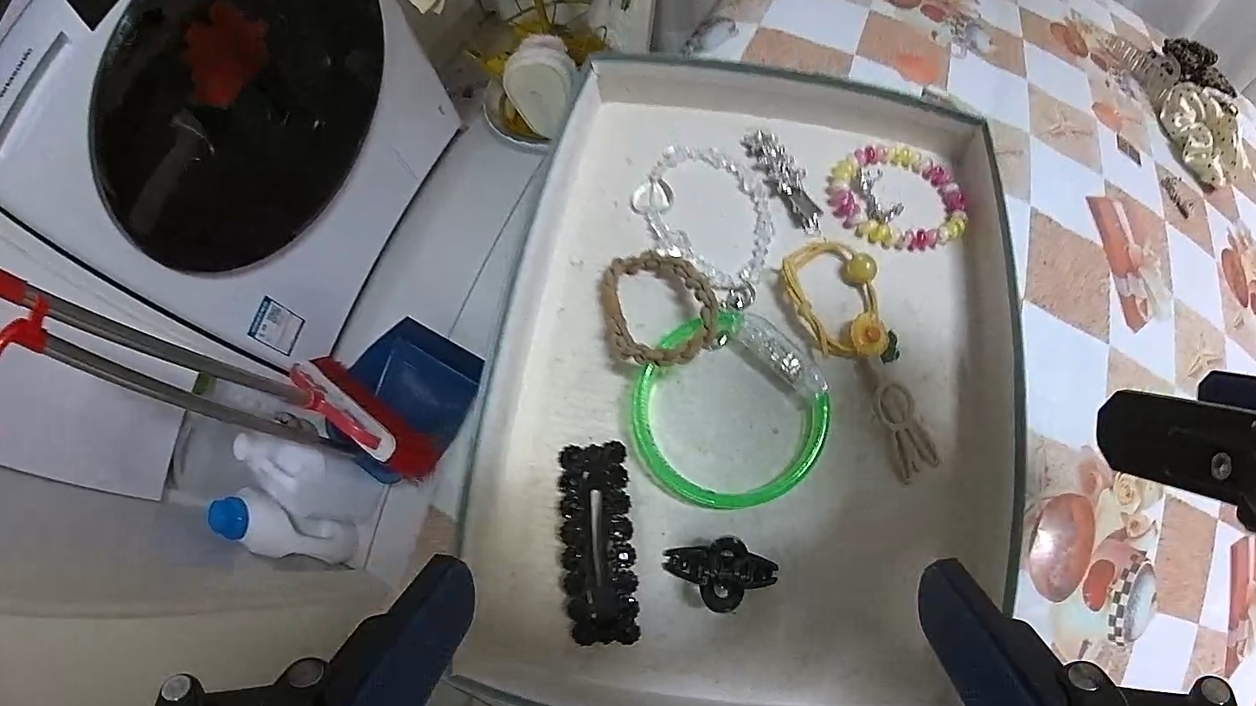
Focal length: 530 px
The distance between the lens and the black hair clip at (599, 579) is 19.8 centimetres.
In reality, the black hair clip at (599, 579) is 2.6 centimetres wide.
